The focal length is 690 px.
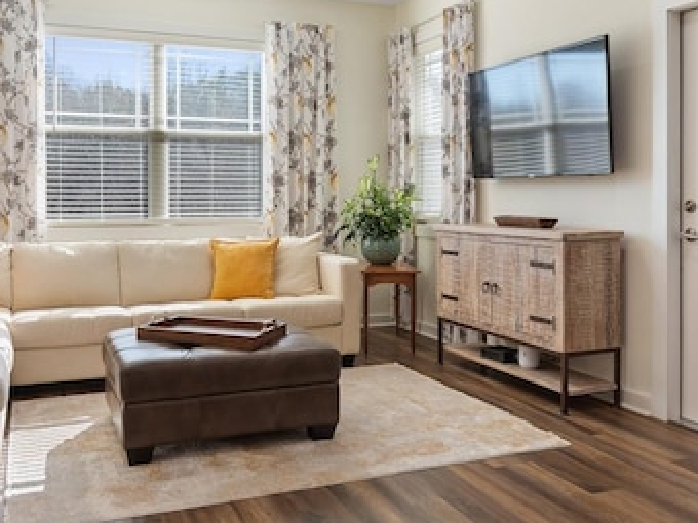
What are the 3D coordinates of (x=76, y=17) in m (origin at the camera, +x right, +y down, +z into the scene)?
(-2.05, -1.83, 4.90)

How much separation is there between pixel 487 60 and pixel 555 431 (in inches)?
105

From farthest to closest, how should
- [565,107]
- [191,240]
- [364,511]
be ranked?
1. [191,240]
2. [565,107]
3. [364,511]

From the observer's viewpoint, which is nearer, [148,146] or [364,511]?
[364,511]

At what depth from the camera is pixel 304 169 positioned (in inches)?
221

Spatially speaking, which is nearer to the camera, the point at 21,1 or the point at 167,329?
the point at 167,329

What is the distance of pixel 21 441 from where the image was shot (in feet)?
10.5

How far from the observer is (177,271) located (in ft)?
15.3

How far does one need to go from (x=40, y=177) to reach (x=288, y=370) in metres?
2.85

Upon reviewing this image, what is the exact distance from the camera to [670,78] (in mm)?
3484

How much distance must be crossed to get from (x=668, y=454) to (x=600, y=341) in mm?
720

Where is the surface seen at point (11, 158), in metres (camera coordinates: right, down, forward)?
(-2.40, -0.73, 4.69)

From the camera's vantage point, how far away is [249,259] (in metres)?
4.70

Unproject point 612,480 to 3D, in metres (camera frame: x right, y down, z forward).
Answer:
(1.03, 0.85, 2.86)

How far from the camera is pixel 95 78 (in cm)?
509

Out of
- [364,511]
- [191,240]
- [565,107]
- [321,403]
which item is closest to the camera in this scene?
[364,511]

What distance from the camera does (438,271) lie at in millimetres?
4772

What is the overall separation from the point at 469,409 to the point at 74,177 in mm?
3357

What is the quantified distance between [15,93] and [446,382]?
3.56 meters

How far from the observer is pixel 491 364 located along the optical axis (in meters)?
4.26

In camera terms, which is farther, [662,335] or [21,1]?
[21,1]

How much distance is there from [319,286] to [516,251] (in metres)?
1.54

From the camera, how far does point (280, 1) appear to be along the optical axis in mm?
5548
